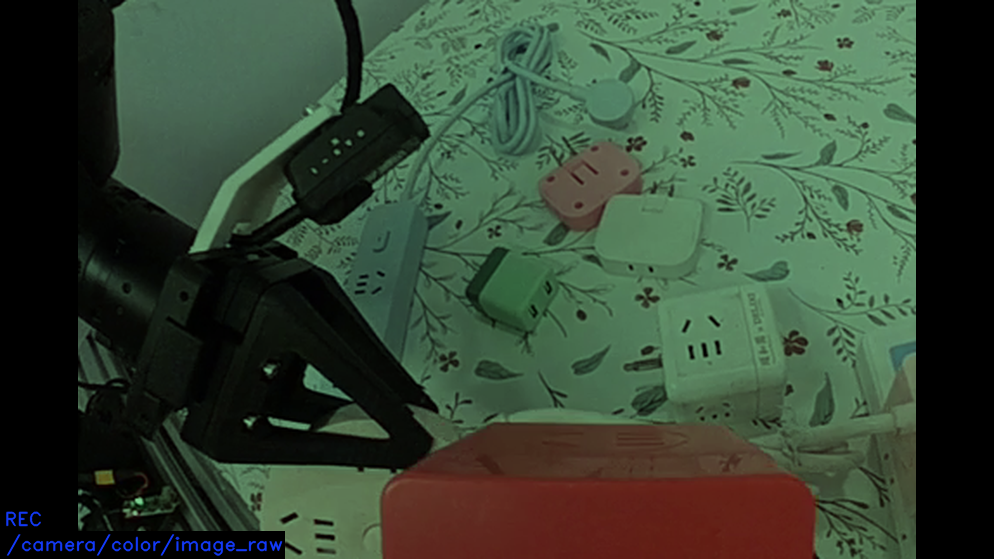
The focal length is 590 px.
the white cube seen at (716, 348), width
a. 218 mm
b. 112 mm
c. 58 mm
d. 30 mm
c.
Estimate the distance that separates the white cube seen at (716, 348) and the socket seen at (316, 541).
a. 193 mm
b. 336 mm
a.
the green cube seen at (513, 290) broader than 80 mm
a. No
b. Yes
a.
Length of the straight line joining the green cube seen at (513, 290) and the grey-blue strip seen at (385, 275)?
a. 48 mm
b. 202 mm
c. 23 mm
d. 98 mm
d.
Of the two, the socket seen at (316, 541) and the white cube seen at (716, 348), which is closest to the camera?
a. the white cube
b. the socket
b.
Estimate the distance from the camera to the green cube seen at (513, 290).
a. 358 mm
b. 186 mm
a.
